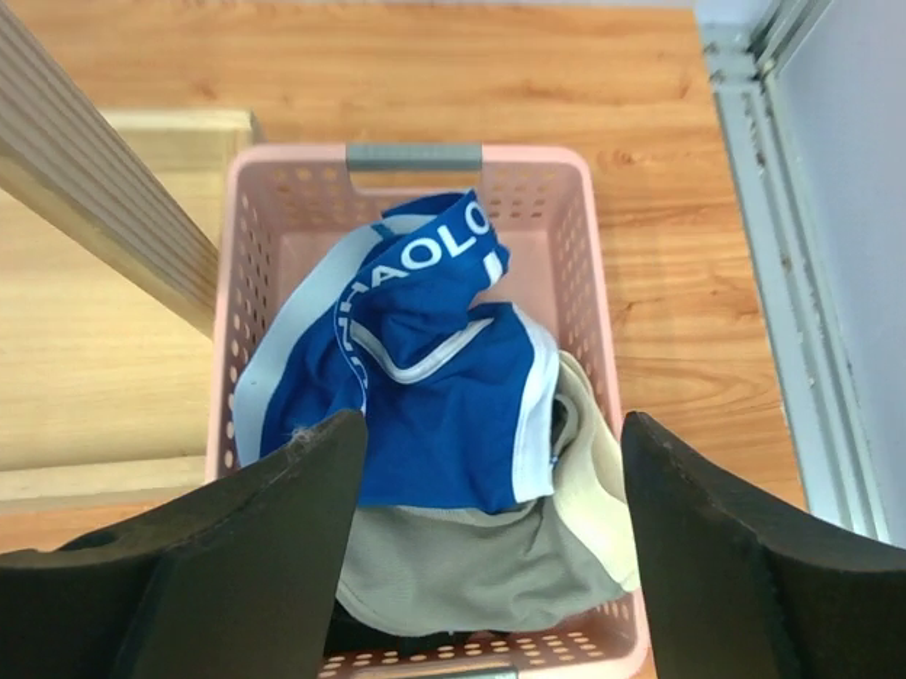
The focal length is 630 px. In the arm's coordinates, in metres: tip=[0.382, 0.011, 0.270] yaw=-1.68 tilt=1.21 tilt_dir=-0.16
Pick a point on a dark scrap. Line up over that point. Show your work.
Dark scrap: pixel (350, 636)
Where the gripper would land: (465, 498)
Offset right in the picture ≈ -0.054 m
Offset up in the picture ≈ -0.064 m
Picture right, in the arm's axes = (cos(yaw), sin(yaw)) = (cos(-1.68), sin(-1.68)) = (-0.109, -0.994)
Picture up, in the arm's axes = (-sin(yaw), cos(yaw)) = (0.994, -0.109)
Move = offset right × picture right + offset up × picture up = -0.054 × (-0.109, -0.994) + (-0.064) × (0.994, -0.109) = (-0.058, 0.061) m
Goal = tip + move = (0.382, 0.011) + (-0.058, 0.061) = (0.324, 0.072) m
Length of the move = √((-0.058)² + 0.061²) = 0.084 m
Lined up before moving (within 0.02 m)? 0.084 ≥ 0.02, so no
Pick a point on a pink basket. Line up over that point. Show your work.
Pink basket: pixel (408, 158)
Where the gripper would land: (465, 498)
Offset right in the picture ≈ -0.039 m
Offset up in the picture ≈ 0.194 m
Picture right, in the arm's axes = (cos(yaw), sin(yaw)) = (cos(-1.68), sin(-1.68)) = (-0.109, -0.994)
Picture up, in the arm's axes = (-sin(yaw), cos(yaw)) = (0.994, -0.109)
Move = offset right × picture right + offset up × picture up = -0.039 × (-0.109, -0.994) + 0.194 × (0.994, -0.109) = (0.197, 0.018) m
Goal = tip + move = (0.382, 0.011) + (0.197, 0.018) = (0.579, 0.029) m
Length of the move = √(0.197² + 0.018²) = 0.198 m
Lined up before moving (within 0.02 m)? 0.198 ≥ 0.02, so no
